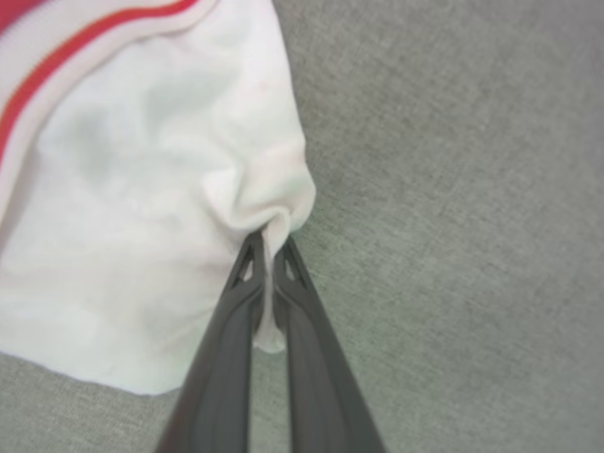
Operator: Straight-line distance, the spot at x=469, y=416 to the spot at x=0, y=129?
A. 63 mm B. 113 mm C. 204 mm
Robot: C
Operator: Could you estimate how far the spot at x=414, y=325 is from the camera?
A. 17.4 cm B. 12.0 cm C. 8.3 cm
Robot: B
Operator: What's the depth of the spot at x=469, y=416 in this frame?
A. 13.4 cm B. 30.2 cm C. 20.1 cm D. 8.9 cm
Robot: A
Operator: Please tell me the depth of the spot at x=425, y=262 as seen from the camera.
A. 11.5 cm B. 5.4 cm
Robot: A
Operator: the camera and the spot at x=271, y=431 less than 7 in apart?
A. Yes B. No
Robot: A
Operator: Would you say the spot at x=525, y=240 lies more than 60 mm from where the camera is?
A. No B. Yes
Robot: B
